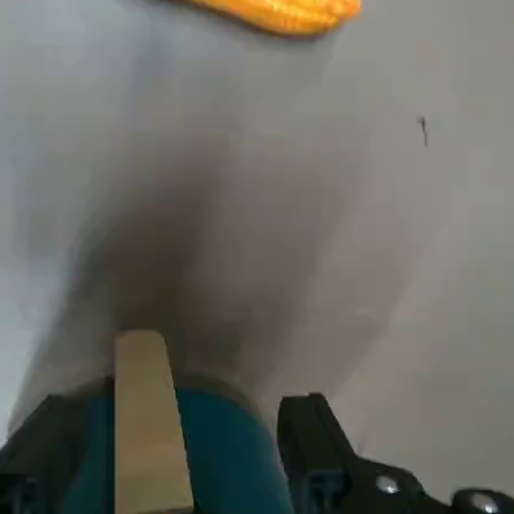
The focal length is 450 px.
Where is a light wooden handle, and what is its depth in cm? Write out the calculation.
Position in the image: (147, 427)
Endpoints: (114, 426), (181, 426)
Size in the image = 181 - 114 = 67 px
Real size ~ 3.5 cm
Distance from the camera = focal length * real size / size in the image = 450 * 3.5 / 67 = 23.5 cm
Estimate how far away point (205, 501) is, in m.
0.24
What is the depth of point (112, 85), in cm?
23.6
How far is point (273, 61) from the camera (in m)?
0.25
